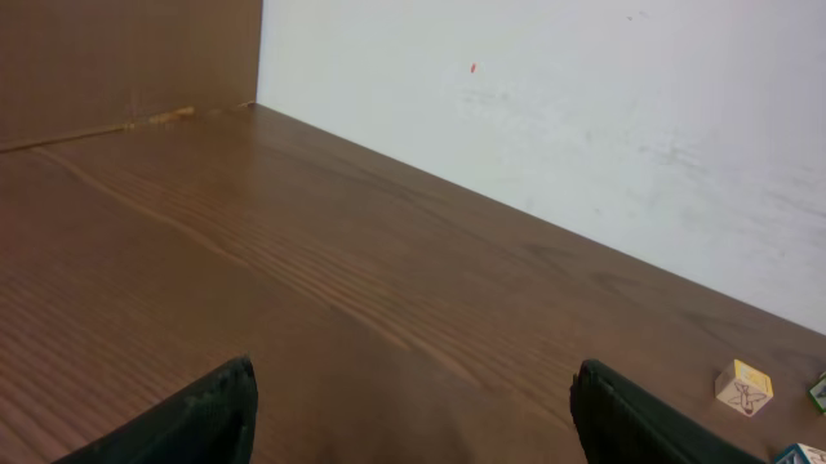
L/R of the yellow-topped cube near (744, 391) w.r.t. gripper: right
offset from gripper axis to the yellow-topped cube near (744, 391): right 28.5 cm; down 21.0 cm
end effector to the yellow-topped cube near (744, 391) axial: 19.2 cm
